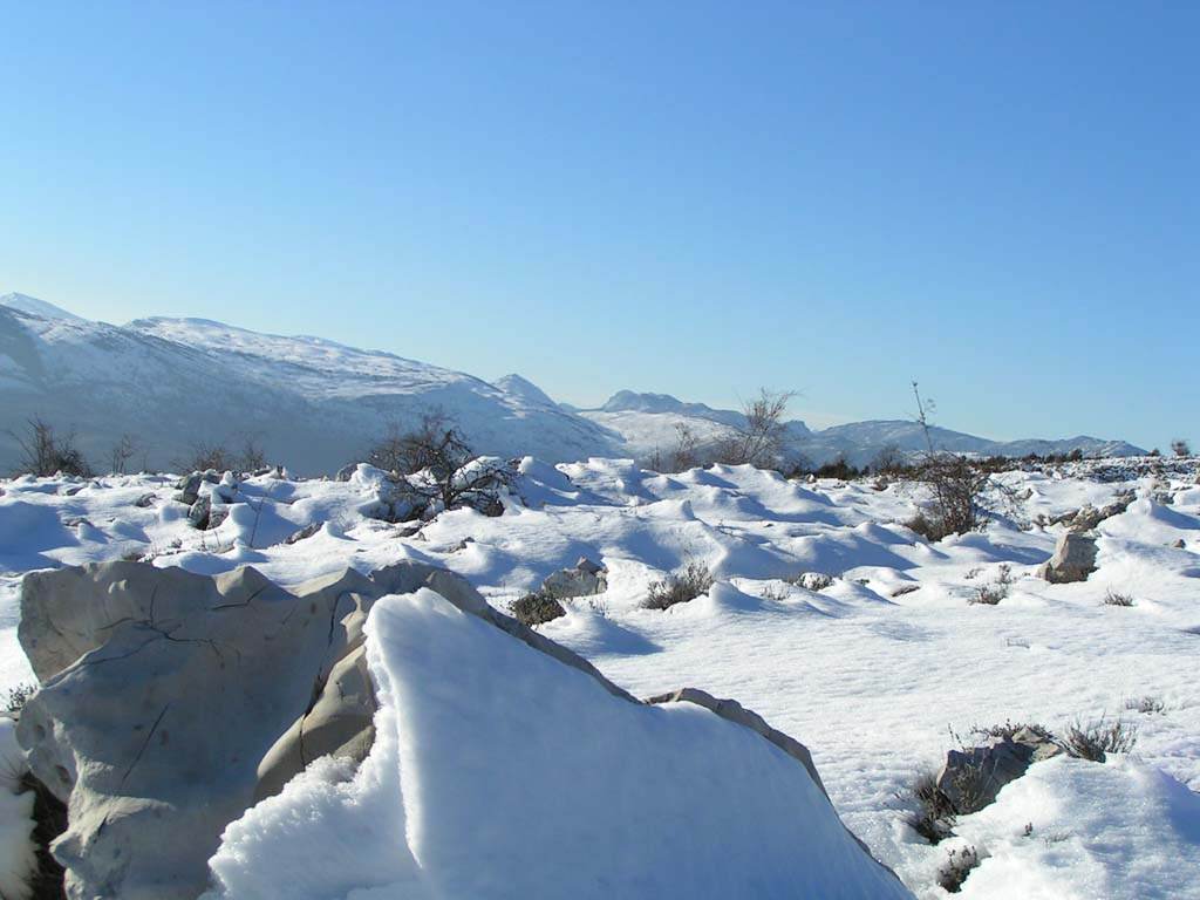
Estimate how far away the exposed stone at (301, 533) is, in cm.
993.0
